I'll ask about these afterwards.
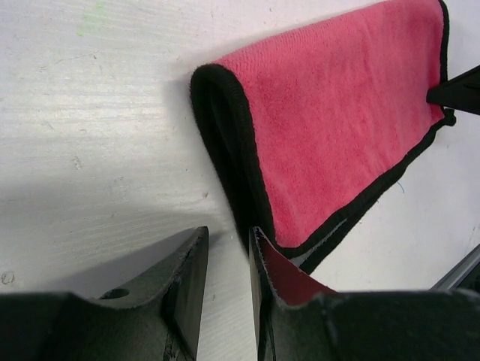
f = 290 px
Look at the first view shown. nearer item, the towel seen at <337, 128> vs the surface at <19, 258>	the surface at <19, 258>
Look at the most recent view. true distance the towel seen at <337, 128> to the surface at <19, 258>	19 centimeters
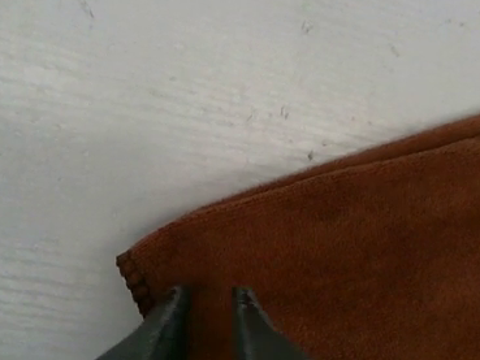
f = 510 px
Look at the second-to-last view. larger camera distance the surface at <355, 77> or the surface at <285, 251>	the surface at <355, 77>
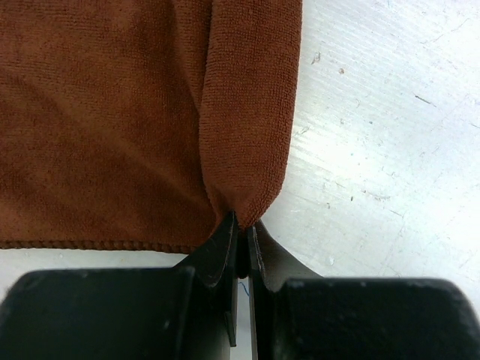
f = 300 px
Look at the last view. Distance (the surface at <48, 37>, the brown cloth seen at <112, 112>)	5 centimeters
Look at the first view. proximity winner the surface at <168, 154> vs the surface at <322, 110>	the surface at <168, 154>
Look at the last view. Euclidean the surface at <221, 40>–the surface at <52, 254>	14 centimeters
